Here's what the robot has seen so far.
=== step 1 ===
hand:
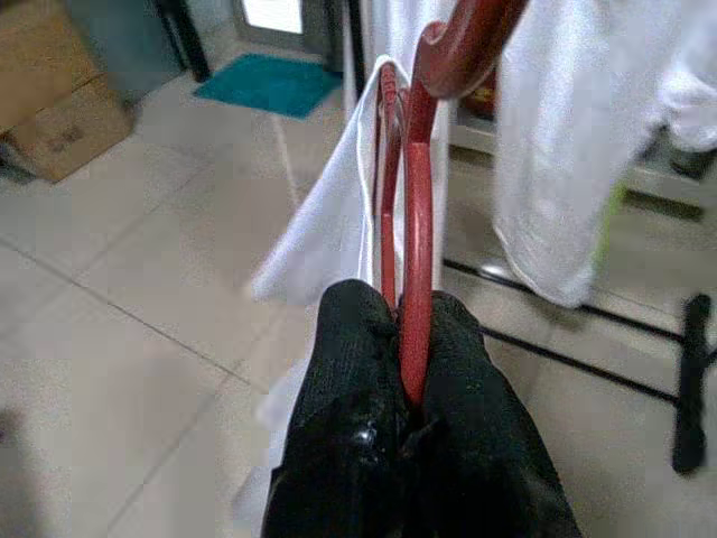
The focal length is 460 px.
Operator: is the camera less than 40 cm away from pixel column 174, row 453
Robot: no
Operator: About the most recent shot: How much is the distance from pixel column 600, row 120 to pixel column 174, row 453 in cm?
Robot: The Euclidean distance from pixel column 600, row 120 to pixel column 174, row 453 measures 86.2 cm.
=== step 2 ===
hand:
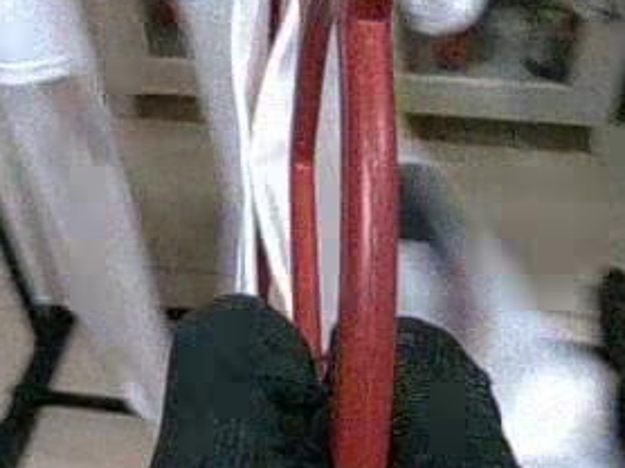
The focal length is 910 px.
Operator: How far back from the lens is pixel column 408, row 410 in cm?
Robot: The photo places pixel column 408, row 410 at a depth of 7.3 cm.
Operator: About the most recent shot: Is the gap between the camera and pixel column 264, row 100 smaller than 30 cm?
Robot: yes
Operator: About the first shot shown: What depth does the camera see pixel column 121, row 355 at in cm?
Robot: Pixel column 121, row 355 is at a depth of 96.5 cm.
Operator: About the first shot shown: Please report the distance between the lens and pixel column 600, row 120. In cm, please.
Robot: Seen from the camera, pixel column 600, row 120 lies at a depth of 51.0 cm.
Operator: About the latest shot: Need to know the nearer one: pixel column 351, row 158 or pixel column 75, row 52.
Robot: Of pixel column 75, row 52 and pixel column 351, row 158, the one nearer the lens is pixel column 351, row 158.
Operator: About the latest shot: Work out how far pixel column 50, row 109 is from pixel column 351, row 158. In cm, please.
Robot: The straight-line distance between pixel column 50, row 109 and pixel column 351, row 158 is 58.2 cm.
